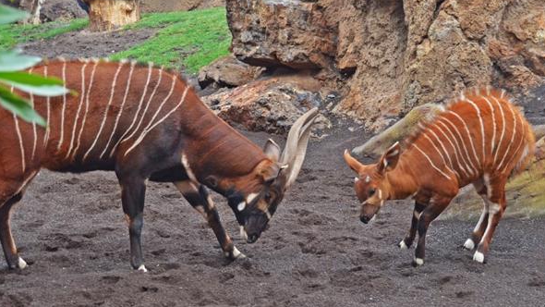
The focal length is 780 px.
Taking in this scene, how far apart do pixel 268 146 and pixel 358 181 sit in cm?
75

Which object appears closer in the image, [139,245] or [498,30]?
[139,245]

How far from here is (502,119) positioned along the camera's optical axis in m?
5.58

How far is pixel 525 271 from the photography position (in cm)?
514

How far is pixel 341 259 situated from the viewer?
5.57 metres

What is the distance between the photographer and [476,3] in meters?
8.71

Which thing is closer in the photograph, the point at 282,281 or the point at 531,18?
the point at 282,281

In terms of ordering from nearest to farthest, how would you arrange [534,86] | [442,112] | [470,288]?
[470,288]
[442,112]
[534,86]

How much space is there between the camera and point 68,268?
5.36 metres

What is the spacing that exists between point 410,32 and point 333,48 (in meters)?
1.56

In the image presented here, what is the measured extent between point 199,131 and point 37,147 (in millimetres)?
1081

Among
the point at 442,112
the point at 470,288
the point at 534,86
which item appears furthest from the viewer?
the point at 534,86

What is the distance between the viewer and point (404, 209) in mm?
7195

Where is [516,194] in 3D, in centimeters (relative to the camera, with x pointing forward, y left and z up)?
(644, -200, -34)

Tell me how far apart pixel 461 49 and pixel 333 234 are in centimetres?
342

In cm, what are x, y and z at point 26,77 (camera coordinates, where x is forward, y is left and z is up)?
(83, 26, 8)

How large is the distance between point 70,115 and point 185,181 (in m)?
1.03

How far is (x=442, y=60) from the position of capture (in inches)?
346

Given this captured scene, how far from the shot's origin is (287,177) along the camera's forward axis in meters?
5.43

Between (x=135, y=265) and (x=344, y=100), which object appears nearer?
(x=135, y=265)

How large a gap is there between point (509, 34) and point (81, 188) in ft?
16.8

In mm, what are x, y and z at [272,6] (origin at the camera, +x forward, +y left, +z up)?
(10569, -6, 1975)

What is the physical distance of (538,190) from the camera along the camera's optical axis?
6.36 meters
